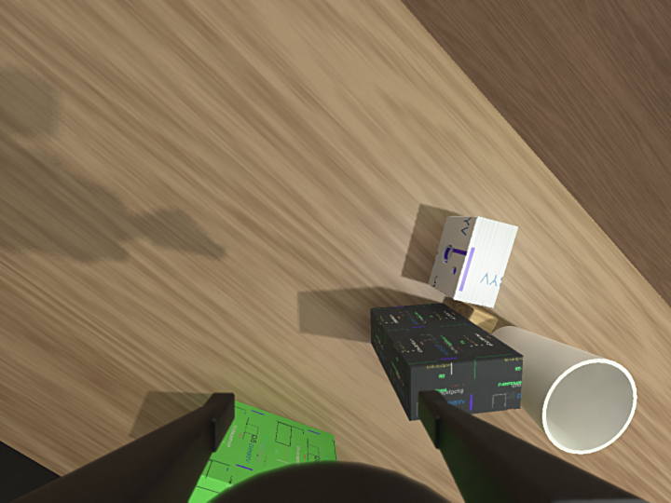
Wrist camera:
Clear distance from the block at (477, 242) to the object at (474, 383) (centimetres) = 1.6
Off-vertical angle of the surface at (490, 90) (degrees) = 90
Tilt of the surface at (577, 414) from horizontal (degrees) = 83
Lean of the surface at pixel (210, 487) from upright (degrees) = 90
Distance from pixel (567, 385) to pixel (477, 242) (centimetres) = 17.9
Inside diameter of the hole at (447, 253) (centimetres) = 1.9
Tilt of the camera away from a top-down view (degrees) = 10
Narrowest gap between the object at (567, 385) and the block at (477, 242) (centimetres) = 5.5
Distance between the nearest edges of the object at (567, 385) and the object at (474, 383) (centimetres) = 3.9
